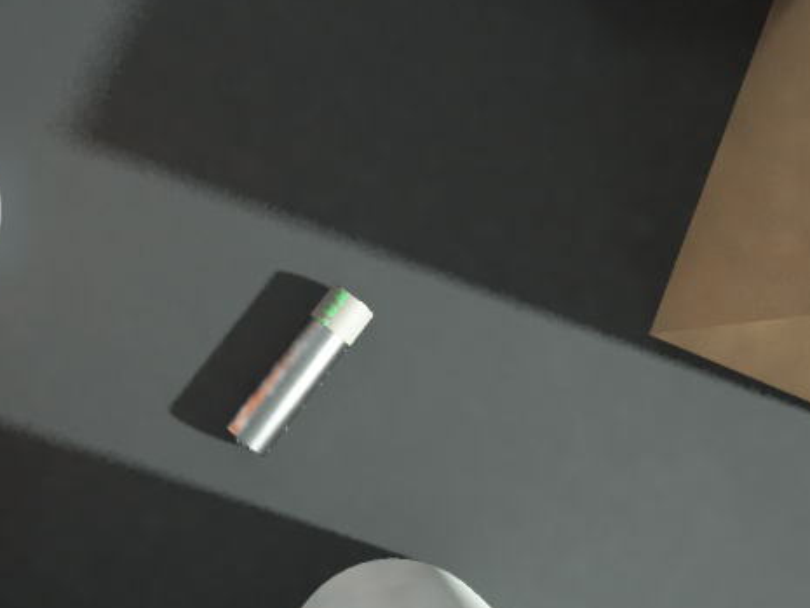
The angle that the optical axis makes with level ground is 85 deg.
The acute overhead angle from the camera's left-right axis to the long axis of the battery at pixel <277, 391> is 53 deg.
